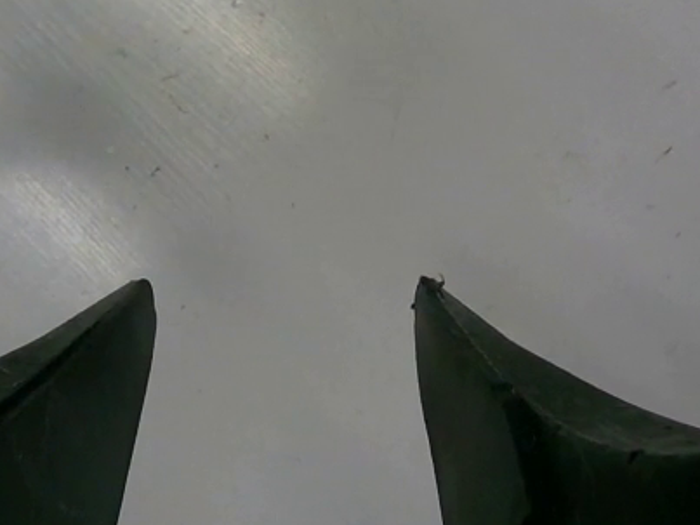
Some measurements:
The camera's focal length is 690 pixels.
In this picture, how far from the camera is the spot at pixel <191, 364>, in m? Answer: ~0.368 m.
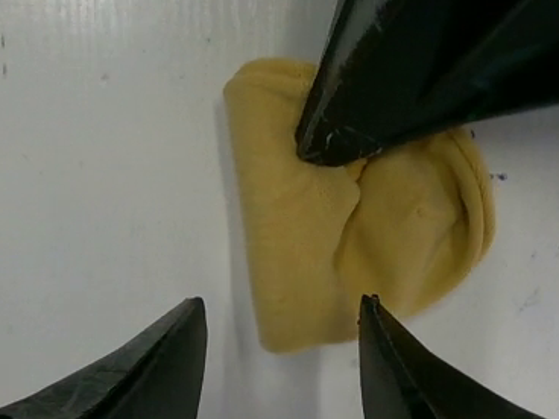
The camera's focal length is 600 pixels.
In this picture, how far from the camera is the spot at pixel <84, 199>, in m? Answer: ~0.179 m.
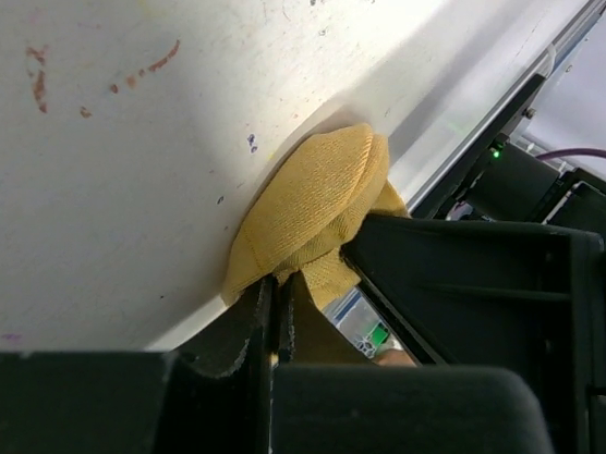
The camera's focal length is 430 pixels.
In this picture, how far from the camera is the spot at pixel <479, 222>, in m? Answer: ~0.151 m.
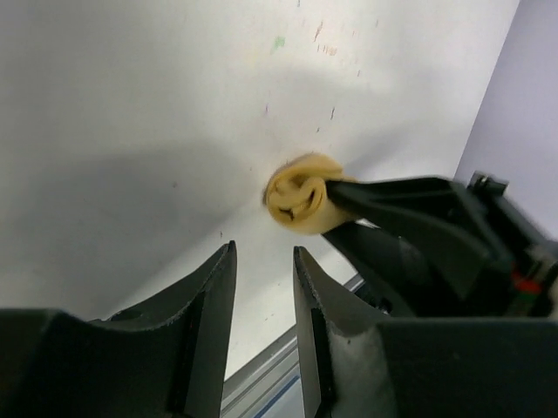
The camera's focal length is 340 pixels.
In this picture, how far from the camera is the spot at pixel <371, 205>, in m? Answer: ~0.187 m.
